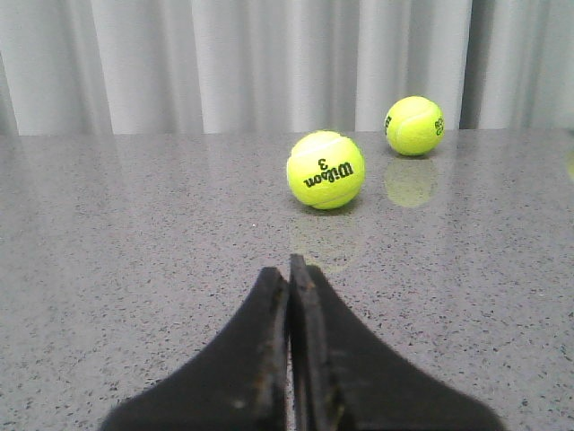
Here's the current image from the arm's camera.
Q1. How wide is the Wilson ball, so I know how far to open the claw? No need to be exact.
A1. 0.07 metres

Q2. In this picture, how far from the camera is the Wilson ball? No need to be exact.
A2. 0.37 metres

